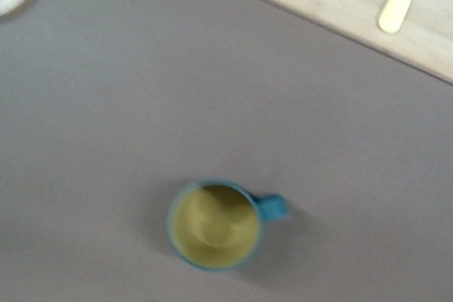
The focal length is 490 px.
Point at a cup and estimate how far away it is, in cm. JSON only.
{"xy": [216, 221], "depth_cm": 52.9}
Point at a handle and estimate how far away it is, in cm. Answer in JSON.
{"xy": [393, 14], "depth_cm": 50.2}
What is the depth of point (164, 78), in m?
0.516
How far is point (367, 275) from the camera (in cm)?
54.5
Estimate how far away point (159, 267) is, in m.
0.533
